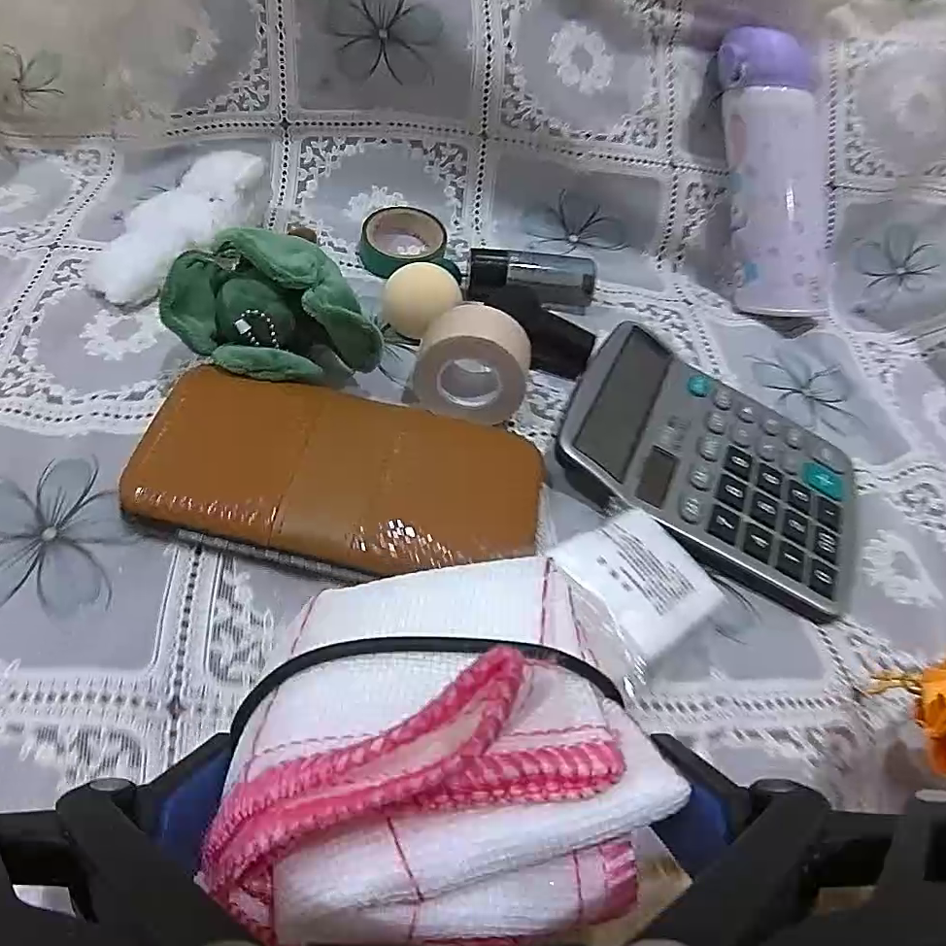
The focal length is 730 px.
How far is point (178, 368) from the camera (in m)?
0.298
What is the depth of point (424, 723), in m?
0.106
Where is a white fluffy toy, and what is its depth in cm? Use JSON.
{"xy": [217, 195], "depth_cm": 32.1}
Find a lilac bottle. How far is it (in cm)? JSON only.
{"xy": [772, 125], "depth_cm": 33.6}
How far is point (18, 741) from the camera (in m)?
0.195
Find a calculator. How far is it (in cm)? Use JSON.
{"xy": [745, 485], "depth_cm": 29.8}
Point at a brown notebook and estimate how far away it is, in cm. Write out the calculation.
Location: (320, 476)
Endpoints: (143, 437), (535, 524)
Apparent span = √((535 − 143)² + (524 − 437)²) = 402 px
True span ≈ 14.8 cm
Distance from the camera = focal length × true span / apparent span = 730 × 14.8 / 402 = 26.9 cm
